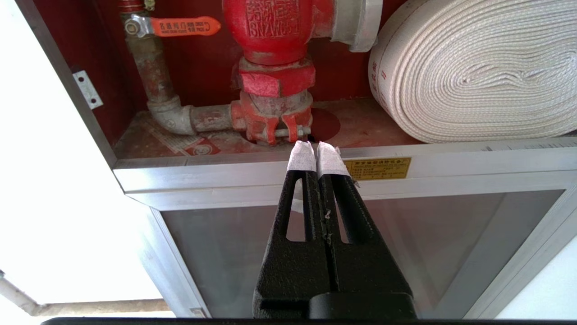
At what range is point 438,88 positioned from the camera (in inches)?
13.05

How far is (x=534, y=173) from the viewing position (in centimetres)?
36.9

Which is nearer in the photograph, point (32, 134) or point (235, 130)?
point (235, 130)

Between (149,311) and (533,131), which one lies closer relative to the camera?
(533,131)

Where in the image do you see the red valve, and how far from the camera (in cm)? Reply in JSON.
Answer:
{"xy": [270, 27], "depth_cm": 28.8}

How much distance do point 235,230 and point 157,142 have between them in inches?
6.65

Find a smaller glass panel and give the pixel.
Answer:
(405, 243)

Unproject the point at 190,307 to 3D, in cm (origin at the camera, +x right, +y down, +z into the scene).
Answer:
(-20.0, 28.6, 57.7)

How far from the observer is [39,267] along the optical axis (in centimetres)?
85.9

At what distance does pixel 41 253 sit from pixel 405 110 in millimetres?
1014

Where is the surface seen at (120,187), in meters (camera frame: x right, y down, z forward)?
(-0.216, 0.030, 0.368)

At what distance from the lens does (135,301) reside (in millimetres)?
1011

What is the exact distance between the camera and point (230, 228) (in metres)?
0.42

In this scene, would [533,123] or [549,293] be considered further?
[549,293]

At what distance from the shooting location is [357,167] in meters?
0.35

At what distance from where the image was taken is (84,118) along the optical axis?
0.31 meters

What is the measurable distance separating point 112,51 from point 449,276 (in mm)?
678

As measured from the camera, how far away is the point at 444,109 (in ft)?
1.13

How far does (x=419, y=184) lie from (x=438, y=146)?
2.21 inches
